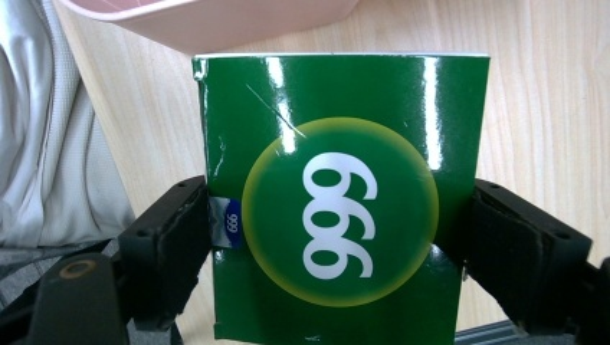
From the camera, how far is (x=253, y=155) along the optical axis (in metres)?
0.08

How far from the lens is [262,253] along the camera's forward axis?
8.9 cm

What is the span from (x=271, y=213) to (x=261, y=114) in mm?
27

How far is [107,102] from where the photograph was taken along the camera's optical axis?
25.3 cm

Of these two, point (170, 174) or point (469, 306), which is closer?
point (170, 174)

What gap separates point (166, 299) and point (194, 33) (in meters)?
0.16

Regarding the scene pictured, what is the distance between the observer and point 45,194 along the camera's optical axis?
32.2 centimetres

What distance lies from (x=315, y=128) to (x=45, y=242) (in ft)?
1.37

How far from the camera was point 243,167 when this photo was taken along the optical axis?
85 millimetres

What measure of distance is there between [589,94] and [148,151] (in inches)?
15.06

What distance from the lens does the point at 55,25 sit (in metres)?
0.29

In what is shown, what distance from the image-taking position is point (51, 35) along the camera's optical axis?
288 millimetres

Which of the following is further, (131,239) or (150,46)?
(150,46)

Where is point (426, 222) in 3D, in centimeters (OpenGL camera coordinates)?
(3.3, -1.3, -8.3)

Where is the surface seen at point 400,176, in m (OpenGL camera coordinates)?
(0.025, -0.001, -0.081)

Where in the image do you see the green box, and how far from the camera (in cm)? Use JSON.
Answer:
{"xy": [338, 194], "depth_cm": 8.3}

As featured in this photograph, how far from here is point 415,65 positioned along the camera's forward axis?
75mm

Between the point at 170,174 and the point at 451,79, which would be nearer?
the point at 451,79
